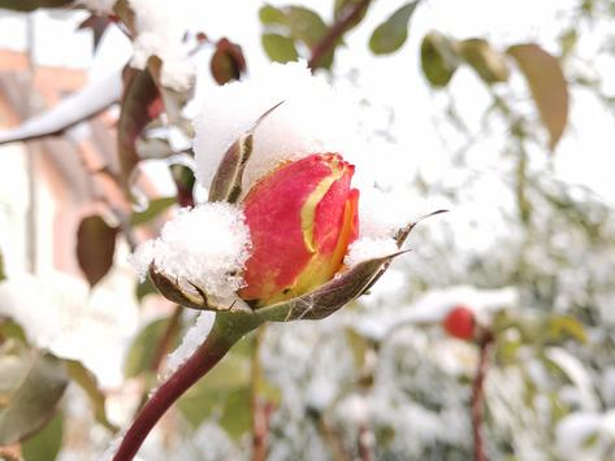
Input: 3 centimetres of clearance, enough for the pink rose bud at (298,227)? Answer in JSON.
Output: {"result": true}
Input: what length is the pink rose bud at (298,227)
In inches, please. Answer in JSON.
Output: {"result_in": 1.1}
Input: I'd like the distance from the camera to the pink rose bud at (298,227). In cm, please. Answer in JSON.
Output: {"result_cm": 20.9}
